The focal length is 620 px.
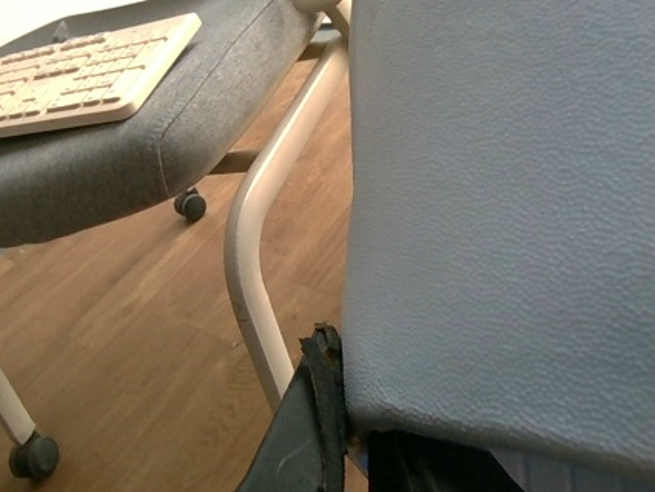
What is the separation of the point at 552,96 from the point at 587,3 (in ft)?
0.04

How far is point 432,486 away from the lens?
0.07 meters

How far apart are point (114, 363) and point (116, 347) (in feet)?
0.13

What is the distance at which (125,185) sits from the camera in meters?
0.43

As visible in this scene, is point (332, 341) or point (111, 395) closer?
point (332, 341)

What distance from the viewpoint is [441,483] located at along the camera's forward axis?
66 mm

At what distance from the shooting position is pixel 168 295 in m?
1.11

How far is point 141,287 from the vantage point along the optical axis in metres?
1.16

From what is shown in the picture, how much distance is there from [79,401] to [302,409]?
3.231ft

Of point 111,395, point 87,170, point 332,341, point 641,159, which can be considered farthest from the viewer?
point 111,395

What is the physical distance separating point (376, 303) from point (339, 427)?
1.6 centimetres

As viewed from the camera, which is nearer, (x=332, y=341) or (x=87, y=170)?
(x=332, y=341)

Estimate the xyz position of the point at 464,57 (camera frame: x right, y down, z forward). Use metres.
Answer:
(0.016, -0.023, 0.074)

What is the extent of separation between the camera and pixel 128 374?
3.187 feet

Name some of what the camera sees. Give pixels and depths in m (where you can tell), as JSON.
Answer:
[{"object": "white keyboard", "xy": [14, 91]}, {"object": "grey office chair", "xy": [79, 161], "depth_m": 0.424}]

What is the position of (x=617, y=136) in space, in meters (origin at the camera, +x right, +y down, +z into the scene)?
(0.029, -0.011, 0.064)

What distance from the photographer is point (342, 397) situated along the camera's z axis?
0.08 m

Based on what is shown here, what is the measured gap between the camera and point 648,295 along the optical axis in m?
0.06
